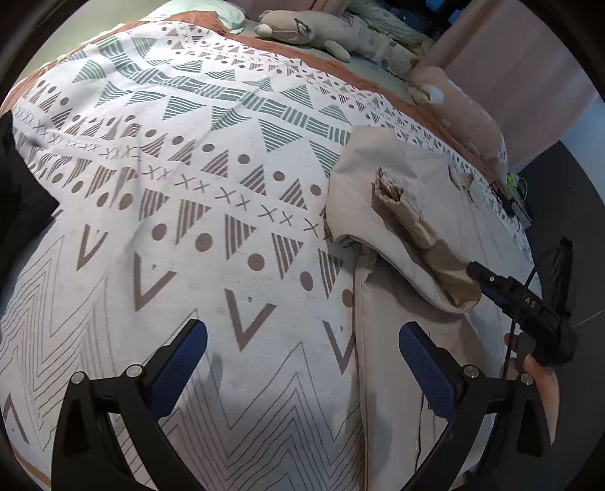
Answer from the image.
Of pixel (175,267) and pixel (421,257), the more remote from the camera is pixel (421,257).
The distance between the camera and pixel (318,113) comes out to 35 centimetres.
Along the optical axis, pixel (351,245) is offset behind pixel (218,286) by 7 centimetres.
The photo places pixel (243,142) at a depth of 25 centimetres.
